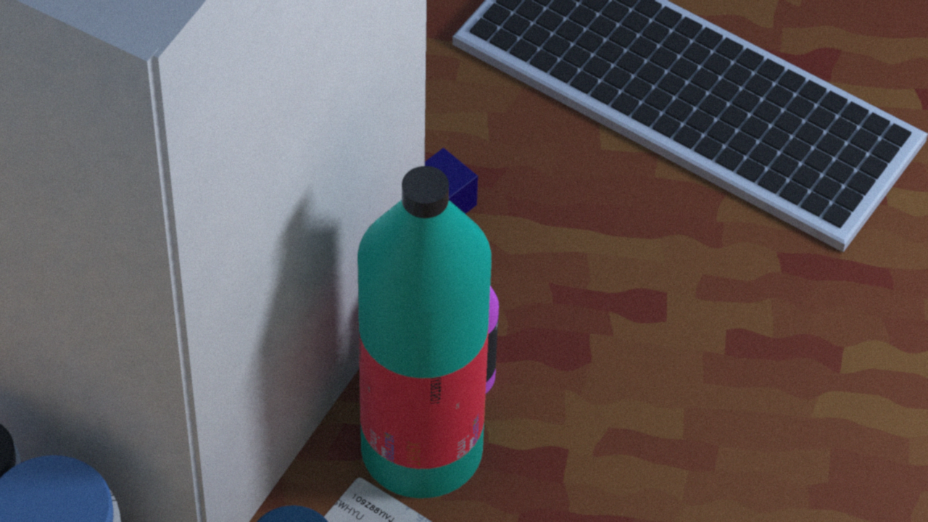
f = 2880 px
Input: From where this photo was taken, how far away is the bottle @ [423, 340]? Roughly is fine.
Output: 6 feet
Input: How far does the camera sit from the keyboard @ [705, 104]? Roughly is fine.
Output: 7 feet
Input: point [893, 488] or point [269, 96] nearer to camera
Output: point [269, 96]
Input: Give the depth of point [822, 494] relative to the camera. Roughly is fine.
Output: 7 feet
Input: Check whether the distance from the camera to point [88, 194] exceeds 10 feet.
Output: nope
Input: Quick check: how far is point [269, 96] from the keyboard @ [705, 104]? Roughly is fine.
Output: 2 feet
